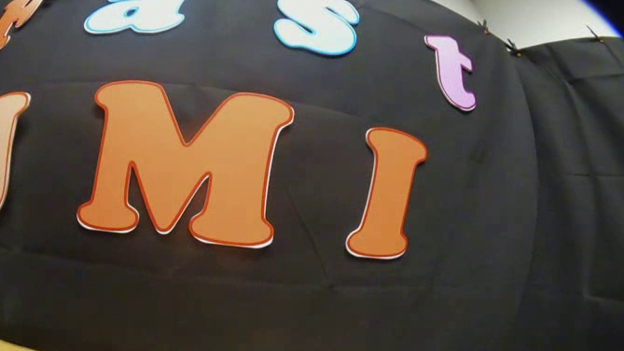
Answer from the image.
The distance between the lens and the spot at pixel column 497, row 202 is 0.76 meters.
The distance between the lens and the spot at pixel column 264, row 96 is 0.54 meters.
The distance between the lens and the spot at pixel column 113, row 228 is 0.43 meters.
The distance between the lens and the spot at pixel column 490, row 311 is 0.75 meters.
